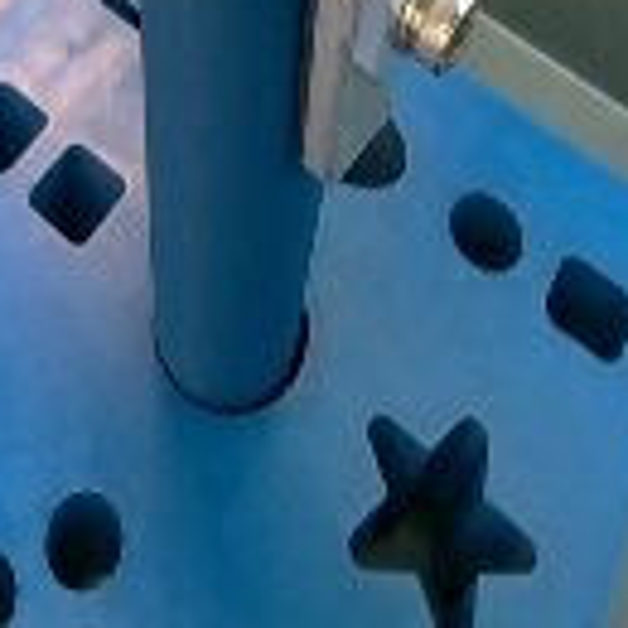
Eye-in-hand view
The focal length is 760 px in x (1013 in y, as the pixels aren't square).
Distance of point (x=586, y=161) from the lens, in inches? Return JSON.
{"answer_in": 10.1}
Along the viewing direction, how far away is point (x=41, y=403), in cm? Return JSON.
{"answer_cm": 19.2}
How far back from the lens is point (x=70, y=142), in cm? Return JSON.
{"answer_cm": 22.6}
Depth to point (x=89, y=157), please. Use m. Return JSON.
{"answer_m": 0.228}
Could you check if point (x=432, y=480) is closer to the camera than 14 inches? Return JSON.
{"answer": true}
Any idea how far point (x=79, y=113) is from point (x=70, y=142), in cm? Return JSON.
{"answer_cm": 1.0}
